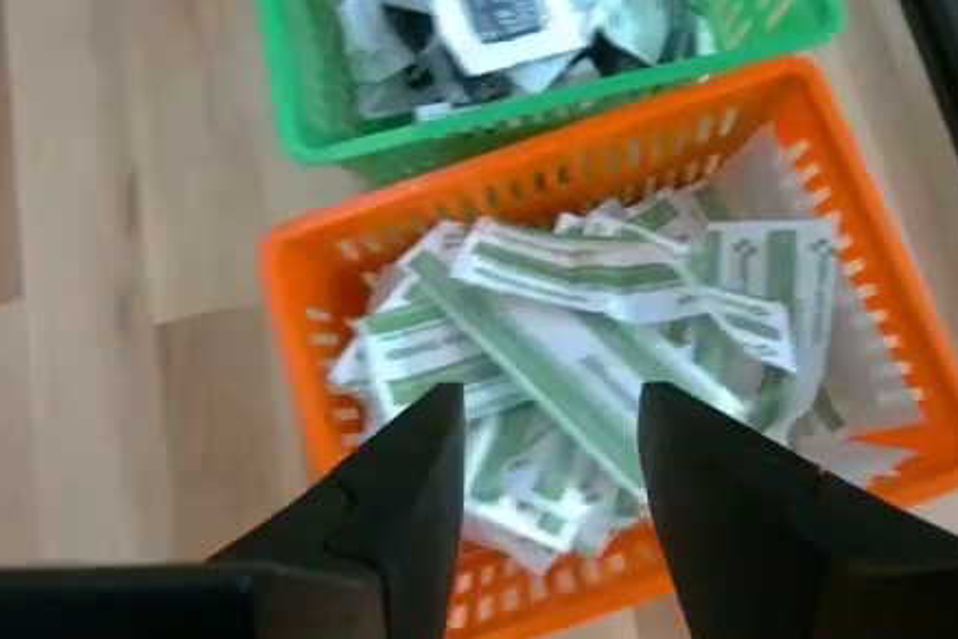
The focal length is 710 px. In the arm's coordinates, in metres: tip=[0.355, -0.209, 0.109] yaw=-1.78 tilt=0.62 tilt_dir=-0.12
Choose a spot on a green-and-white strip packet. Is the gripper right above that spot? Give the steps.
Green-and-white strip packet: at (580, 359)
Spot straight below the gripper: (558, 428)
Error right in the picture ≈ 0.006 m
Error up in the picture ≈ 0.016 m
Picture right, in the arm's axes = (cos(yaw), sin(yaw)) = (cos(-1.78), sin(-1.78)) = (-0.208, -0.978)
Picture up, in the arm's axes = (-sin(yaw), cos(yaw)) = (0.978, -0.208)
Move = error right × picture right + error up × picture up = 0.006 × (-0.208, -0.978) + 0.016 × (0.978, -0.208) = (0.014, -0.009) m
New position = tip + move = (0.355, -0.209) + (0.014, -0.009) = (0.369, -0.218) m
Distance to move = √(0.014² + (-0.009)²) = 0.017 m
Lined up (within 0.02 m)? 0.017 < 0.02, so yes
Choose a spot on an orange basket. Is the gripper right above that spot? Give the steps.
Orange basket: at (644, 147)
Spot straight below the gripper: (558, 428)
Error right in the picture ≈ 0.026 m
Error up in the picture ≈ 0.077 m
Picture right, in the arm's axes = (cos(yaw), sin(yaw)) = (cos(-1.78), sin(-1.78)) = (-0.208, -0.978)
Picture up, in the arm's axes = (-sin(yaw), cos(yaw)) = (0.978, -0.208)
Move = error right × picture right + error up × picture up = 0.026 × (-0.208, -0.978) + 0.077 × (0.978, -0.208) = (0.070, -0.041) m
New position = tip + move = (0.355, -0.209) + (0.070, -0.041) = (0.425, -0.250) m
Distance to move = √(0.070² + (-0.041)²) = 0.081 m
Lined up (within 0.02 m)? 0.081 ≥ 0.02, so no
